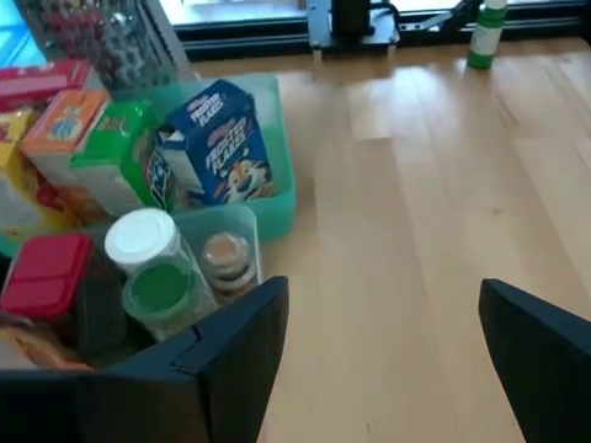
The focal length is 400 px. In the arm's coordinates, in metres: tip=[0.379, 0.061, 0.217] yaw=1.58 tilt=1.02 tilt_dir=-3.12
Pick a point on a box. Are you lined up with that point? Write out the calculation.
Box: at (212, 147)
Going straight down, the gripper lands: below the picture
Gap right in the picture ≈ -0.119 m
Gap up in the picture ≈ 0.192 m
Picture right, in the arm's axes = (cos(yaw), sin(yaw)) = (cos(1.58), sin(1.58)) = (-0.009, 1.000)
Picture up, in the arm's axes = (-sin(yaw), cos(yaw)) = (-1.000, -0.009)
Move = gap right * picture right + gap up * picture up = -0.119 * (-0.009, 1.000) + 0.192 * (-1.000, -0.009) = (-0.191, -0.121) m
New position = tip + move = (0.379, 0.061) + (-0.191, -0.121) = (0.188, -0.060) m
Distance to move = sqrt((-0.191)^2 + (-0.121)^2) = 0.226 m
Lined up (within 0.02 m)? 0.226 >= 0.02, so no
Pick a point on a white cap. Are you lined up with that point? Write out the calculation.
White cap: at (140, 239)
Going straight down, the gripper lands: below the picture
Gap right in the picture ≈ -0.146 m
Gap up in the picture ≈ 0.101 m
Picture right, in the arm's axes = (cos(yaw), sin(yaw)) = (cos(1.58), sin(1.58)) = (-0.009, 1.000)
Picture up, in the arm's axes = (-sin(yaw), cos(yaw)) = (-1.000, -0.009)
Move = gap right * picture right + gap up * picture up = -0.146 * (-0.009, 1.000) + 0.101 * (-1.000, -0.009) = (-0.100, -0.147) m
New position = tip + move = (0.379, 0.061) + (-0.100, -0.147) = (0.279, -0.086) m
Distance to move = sqrt((-0.100)^2 + (-0.147)^2) = 0.178 m
Lined up (within 0.02 m)? 0.178 >= 0.02, so no
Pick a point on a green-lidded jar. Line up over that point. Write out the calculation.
Green-lidded jar: at (168, 299)
Going straight down, the gripper lands: below the picture
Gap right in the picture ≈ -0.117 m
Gap up in the picture ≈ 0.059 m
Picture right, in the arm's axes = (cos(yaw), sin(yaw)) = (cos(1.58), sin(1.58)) = (-0.009, 1.000)
Picture up, in the arm's axes = (-sin(yaw), cos(yaw)) = (-1.000, -0.009)
Move = gap right * picture right + gap up * picture up = -0.117 * (-0.009, 1.000) + 0.059 * (-1.000, -0.009) = (-0.058, -0.118) m
New position = tip + move = (0.379, 0.061) + (-0.058, -0.118) = (0.321, -0.057) m
Distance to move = sqrt((-0.058)^2 + (-0.118)^2) = 0.131 m
Lined up before the move (within 0.02 m)? 0.131 >= 0.02, so no
